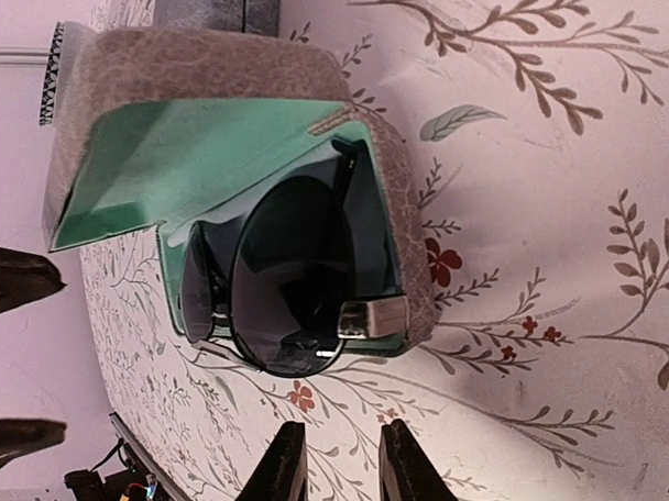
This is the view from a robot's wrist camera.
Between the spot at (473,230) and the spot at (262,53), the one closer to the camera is the spot at (262,53).
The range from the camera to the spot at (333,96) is 8 centimeters.
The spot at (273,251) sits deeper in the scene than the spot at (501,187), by 3 centimeters.
